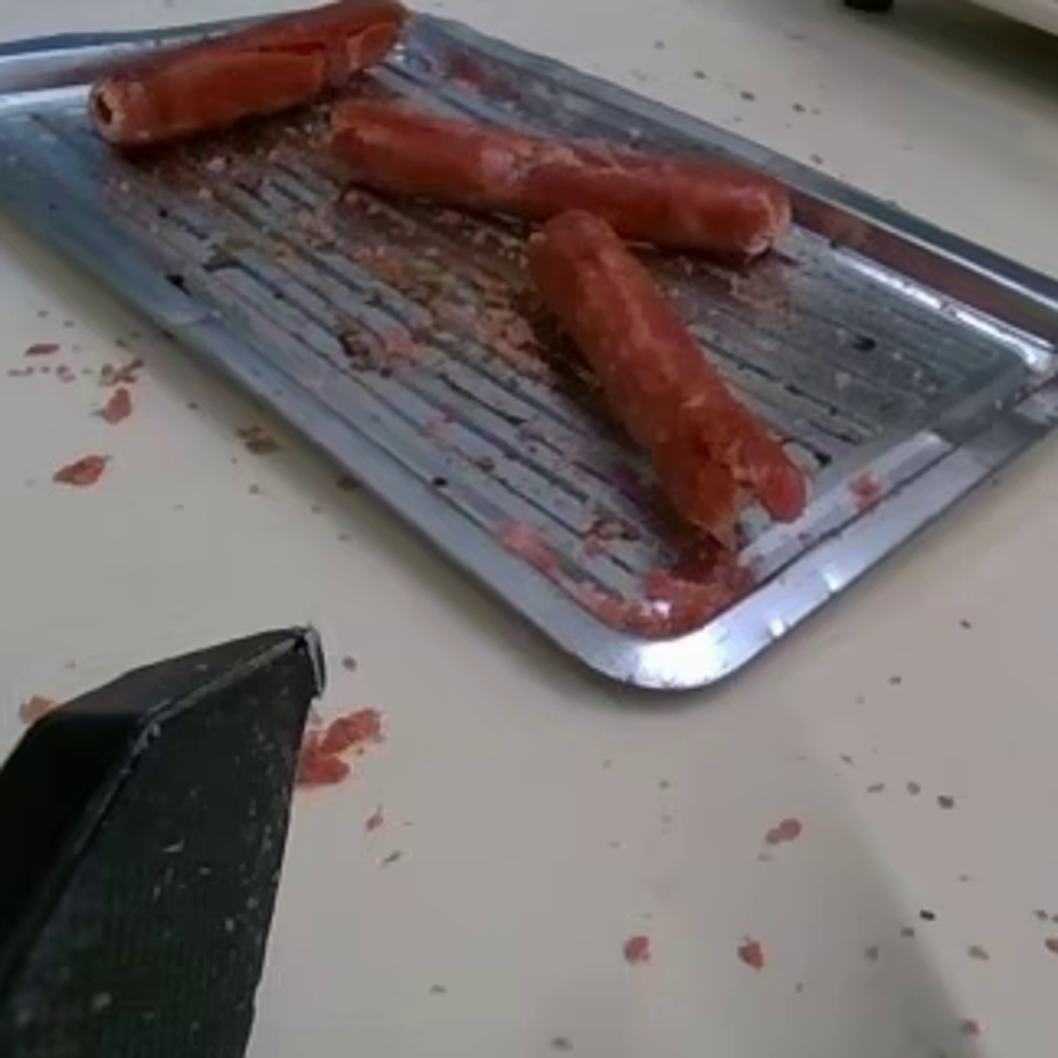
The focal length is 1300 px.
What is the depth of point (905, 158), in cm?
36.3
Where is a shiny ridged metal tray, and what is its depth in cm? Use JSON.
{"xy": [908, 355], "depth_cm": 25.7}
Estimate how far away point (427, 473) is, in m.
0.207
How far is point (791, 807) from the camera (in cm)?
16.2
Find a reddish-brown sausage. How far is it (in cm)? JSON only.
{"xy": [266, 67], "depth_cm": 28.5}
